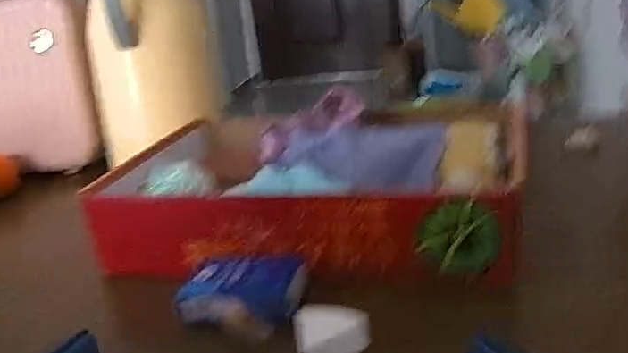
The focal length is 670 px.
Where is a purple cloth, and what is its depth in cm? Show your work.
Pixel: (360, 155)
Edge pixels: (277, 161), (440, 157)
Apparent size = sqrt((440 - 277)^2 + (161 - 157)^2) = 163 px
Real size: about 13.6 cm
Distance = focal length * real size / apparent size = 670 * 13.6 / 163 = 55.9 cm
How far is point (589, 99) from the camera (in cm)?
198.1
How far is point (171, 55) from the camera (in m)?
0.70
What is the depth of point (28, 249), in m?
0.60
